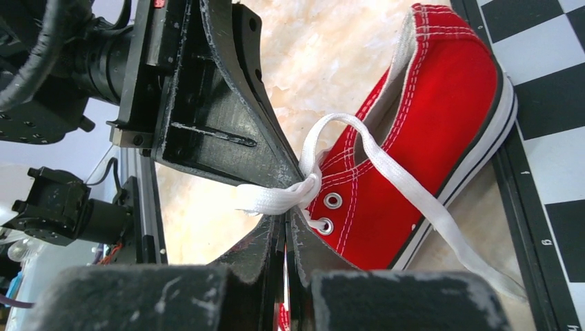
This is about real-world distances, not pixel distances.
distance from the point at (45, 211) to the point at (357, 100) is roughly 401 millimetres
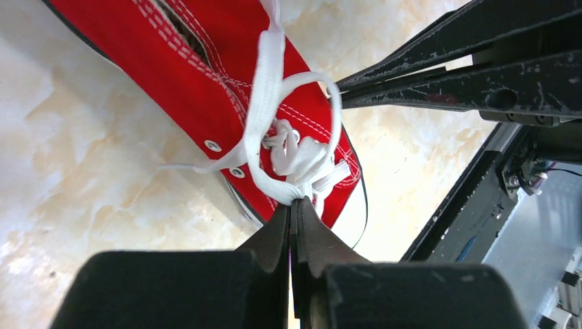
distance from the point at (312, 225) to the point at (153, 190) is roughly 112 millimetres
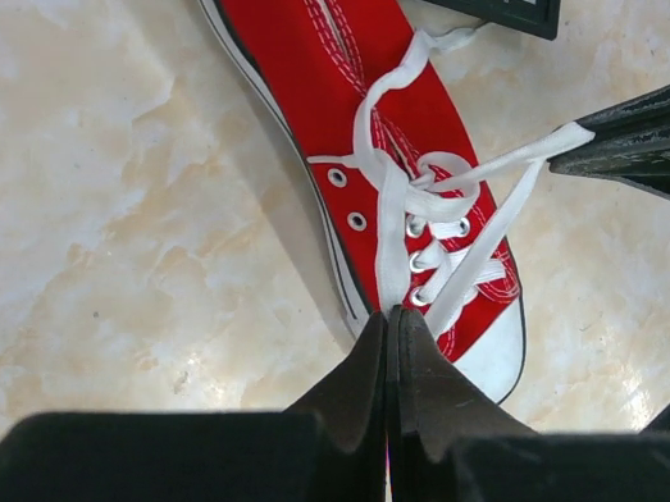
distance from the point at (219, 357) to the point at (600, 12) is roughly 290 millimetres
